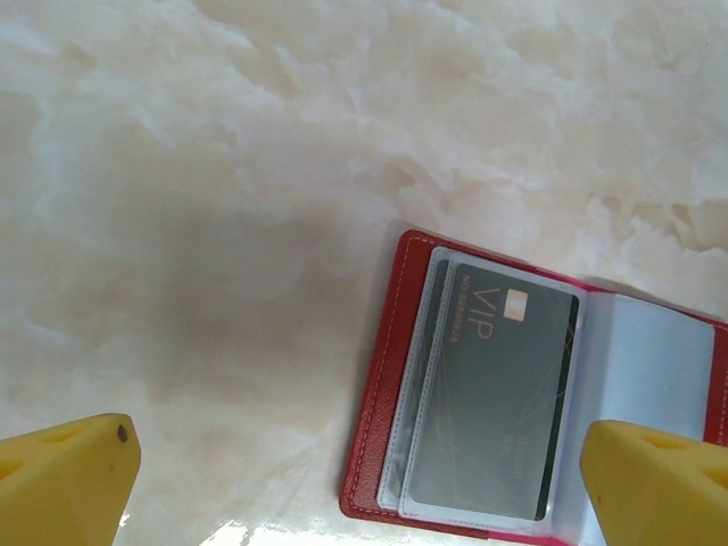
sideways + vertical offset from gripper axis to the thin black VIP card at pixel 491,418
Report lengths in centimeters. 4.8 cm to the right / 4.5 cm down
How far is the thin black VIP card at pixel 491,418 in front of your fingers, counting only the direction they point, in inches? 2.1 in
